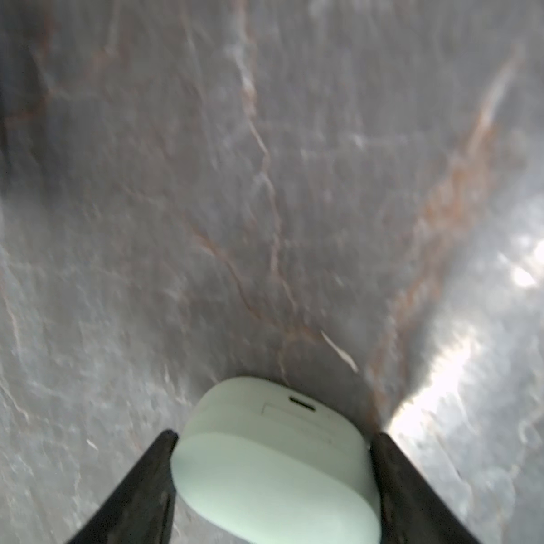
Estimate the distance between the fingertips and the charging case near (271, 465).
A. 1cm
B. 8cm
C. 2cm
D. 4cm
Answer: C. 2cm
